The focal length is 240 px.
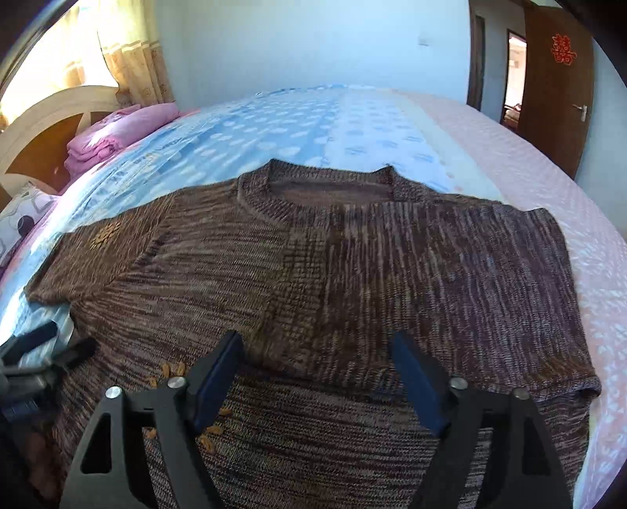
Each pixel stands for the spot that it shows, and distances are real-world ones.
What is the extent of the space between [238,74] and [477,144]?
207.3cm

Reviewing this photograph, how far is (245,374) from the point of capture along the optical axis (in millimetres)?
105

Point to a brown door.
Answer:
(557, 78)

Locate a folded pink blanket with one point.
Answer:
[114, 133]

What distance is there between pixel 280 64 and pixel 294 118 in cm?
169.4

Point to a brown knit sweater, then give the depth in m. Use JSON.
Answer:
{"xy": [353, 274], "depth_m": 0.139}

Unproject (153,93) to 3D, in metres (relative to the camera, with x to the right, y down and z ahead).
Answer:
(-1.092, -1.185, 1.007)

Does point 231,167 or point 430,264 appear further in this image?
point 231,167

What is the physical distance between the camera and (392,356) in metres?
0.099

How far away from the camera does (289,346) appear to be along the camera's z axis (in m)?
0.113

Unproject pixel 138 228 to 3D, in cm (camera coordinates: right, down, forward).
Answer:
(-19.1, -4.4, 20.7)

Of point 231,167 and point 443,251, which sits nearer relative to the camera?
point 443,251

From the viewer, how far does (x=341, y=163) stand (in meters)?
0.252

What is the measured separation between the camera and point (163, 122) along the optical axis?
2.776 feet

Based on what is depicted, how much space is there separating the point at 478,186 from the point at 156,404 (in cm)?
31.5

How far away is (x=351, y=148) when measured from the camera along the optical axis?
0.917ft

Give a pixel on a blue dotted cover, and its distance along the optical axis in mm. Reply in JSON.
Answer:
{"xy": [294, 125], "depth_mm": 379}

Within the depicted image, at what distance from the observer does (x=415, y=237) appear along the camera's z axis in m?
0.152

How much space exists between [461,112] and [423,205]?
733 mm

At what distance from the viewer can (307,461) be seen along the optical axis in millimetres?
76

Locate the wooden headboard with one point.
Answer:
(43,133)

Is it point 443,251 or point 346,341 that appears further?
point 443,251
